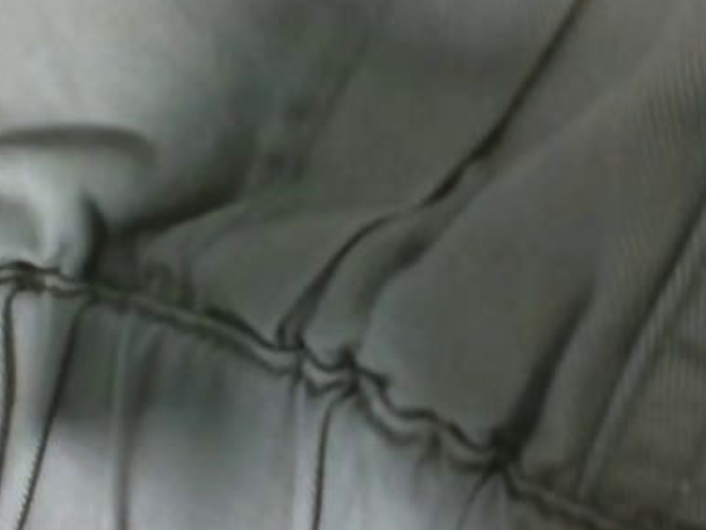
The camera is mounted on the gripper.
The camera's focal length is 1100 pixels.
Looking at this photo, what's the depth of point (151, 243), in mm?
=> Somewhere near 137 mm.
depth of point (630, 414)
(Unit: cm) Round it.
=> 10 cm from the camera.
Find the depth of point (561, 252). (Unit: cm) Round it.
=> The depth is 10 cm.
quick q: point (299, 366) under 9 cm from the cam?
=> no
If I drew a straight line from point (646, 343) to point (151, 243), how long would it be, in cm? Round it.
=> I'd say 6 cm.
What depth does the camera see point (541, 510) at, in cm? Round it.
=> Its depth is about 10 cm.
